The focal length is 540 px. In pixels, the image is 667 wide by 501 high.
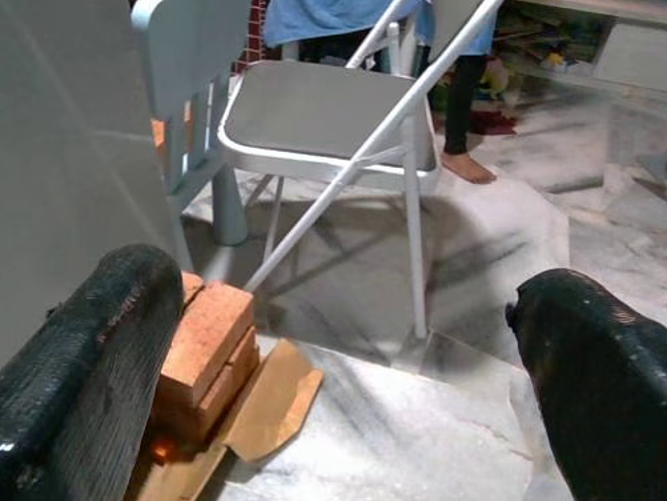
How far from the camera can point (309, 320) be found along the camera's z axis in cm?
113.7

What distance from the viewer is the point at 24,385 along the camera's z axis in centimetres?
5.8

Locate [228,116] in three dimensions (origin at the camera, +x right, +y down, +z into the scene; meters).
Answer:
(-0.188, -0.237, 0.951)

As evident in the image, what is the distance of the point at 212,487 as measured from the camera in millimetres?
862

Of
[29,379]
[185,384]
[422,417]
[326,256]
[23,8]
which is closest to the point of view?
[29,379]

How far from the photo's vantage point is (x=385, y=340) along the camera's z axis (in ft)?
3.654

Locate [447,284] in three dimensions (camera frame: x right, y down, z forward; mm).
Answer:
(259, 78, 1249)

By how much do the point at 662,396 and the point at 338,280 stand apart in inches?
45.81

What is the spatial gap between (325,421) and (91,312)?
3.098 feet

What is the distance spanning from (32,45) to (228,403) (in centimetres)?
64.1

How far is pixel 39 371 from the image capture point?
6.0 centimetres

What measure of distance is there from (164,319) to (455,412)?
986 mm

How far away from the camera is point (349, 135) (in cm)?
93.1

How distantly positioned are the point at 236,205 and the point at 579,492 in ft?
3.774

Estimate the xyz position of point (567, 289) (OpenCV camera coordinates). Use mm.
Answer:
(37, 6, 88)

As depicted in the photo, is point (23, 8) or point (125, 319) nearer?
point (125, 319)

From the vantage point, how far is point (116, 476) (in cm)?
7.4

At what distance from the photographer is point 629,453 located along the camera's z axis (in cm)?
7.3

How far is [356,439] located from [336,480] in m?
0.083

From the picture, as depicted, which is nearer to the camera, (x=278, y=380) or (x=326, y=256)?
(x=278, y=380)

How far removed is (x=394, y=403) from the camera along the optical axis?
1008mm

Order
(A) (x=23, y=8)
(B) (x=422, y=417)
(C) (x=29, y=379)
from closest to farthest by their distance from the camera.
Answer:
(C) (x=29, y=379) < (A) (x=23, y=8) < (B) (x=422, y=417)
